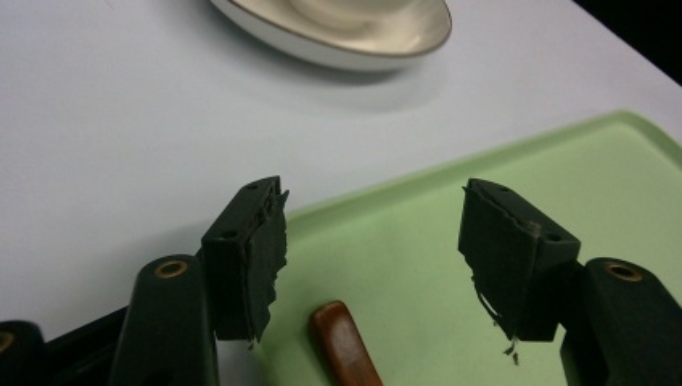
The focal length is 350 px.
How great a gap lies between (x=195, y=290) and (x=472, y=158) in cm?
16.8

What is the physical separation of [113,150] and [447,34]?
20.3cm

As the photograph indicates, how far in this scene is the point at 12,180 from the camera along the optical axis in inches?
4.87

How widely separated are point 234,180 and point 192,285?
0.094 m

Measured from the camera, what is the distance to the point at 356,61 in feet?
0.632

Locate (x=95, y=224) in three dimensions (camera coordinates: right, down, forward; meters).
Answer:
(-0.088, 0.011, 0.124)

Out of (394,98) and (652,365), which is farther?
(394,98)

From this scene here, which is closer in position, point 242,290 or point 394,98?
point 242,290

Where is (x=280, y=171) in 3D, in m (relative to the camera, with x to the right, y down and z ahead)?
(-0.028, -0.010, 0.164)

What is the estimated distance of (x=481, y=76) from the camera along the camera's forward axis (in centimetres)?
28.3

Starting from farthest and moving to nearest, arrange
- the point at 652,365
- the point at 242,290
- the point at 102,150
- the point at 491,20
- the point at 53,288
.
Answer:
the point at 491,20 > the point at 102,150 > the point at 53,288 > the point at 242,290 > the point at 652,365

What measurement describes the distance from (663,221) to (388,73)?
0.722 feet

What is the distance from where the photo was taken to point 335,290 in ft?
0.444

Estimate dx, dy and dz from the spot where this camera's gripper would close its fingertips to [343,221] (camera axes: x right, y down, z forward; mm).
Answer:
(-9, 10, 41)

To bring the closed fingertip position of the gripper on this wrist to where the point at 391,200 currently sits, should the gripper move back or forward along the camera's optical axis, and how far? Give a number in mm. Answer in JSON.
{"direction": "forward", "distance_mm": 55}

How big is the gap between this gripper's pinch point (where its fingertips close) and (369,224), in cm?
4.8

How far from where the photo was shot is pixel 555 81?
325 mm

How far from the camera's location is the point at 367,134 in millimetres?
198

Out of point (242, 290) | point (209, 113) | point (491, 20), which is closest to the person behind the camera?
point (242, 290)

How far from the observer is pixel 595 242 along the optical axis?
0.206 meters

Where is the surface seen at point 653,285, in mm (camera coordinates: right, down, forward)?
(56, 16, 62)

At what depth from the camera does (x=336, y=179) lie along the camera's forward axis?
6.77 inches

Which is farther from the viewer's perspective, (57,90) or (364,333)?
(57,90)

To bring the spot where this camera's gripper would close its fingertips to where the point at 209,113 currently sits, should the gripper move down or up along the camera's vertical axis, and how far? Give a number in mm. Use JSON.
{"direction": "up", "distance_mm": 41}

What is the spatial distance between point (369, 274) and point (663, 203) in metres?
0.256

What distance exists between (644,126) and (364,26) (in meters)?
0.270

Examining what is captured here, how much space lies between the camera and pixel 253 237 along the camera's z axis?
0.075 meters
